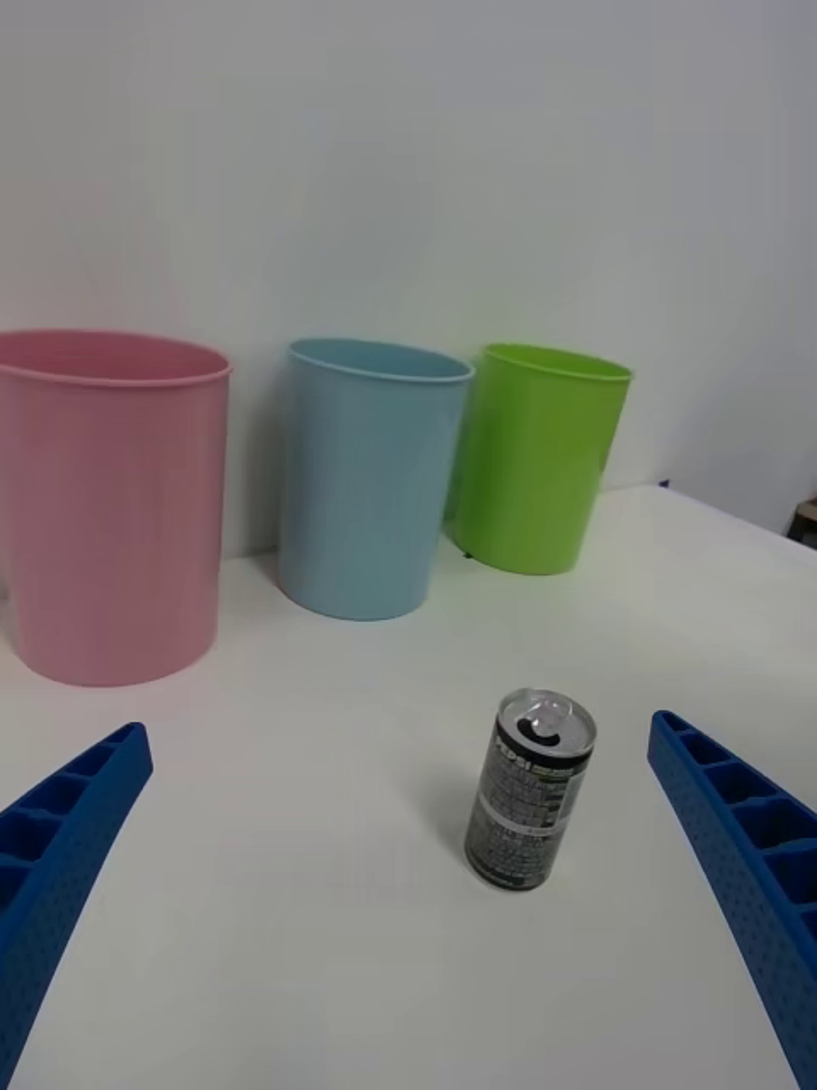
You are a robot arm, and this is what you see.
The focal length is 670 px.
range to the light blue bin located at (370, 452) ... 54 cm.
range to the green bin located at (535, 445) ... 68 cm.
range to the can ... 33 cm.
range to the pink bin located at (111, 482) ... 42 cm.
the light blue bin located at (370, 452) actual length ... 26 cm.
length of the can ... 11 cm.
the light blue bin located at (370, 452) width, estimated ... 14 cm.
